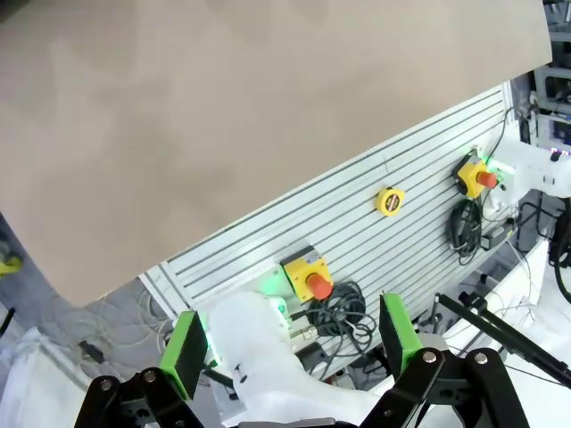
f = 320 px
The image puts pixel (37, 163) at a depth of 11.6 inches.
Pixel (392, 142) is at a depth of 25.3 inches.
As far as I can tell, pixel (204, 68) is 13.4 inches from the camera.
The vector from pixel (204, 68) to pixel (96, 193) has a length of 7.7 inches.
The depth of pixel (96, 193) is 13.3 inches.
